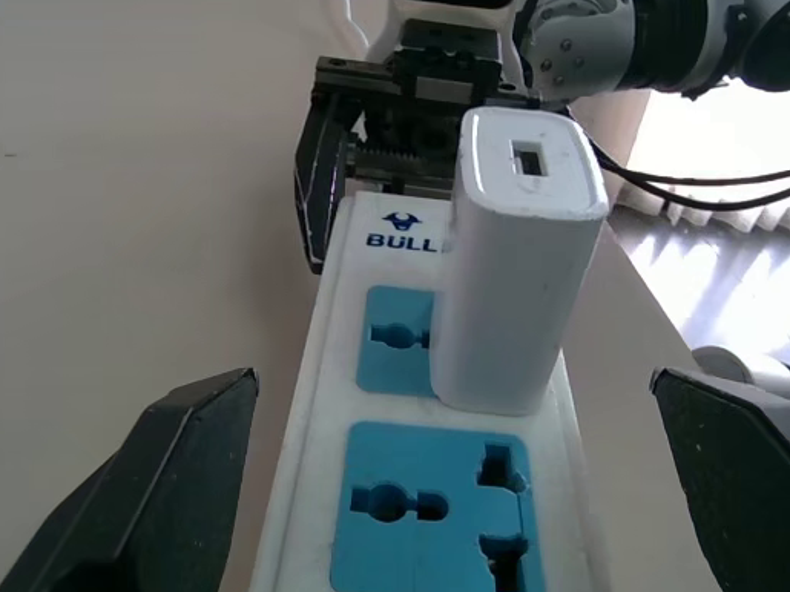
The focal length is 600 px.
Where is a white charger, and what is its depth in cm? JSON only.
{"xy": [528, 200], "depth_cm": 9.1}
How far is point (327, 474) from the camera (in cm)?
10.4
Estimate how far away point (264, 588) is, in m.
0.087
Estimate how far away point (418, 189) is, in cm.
21.5
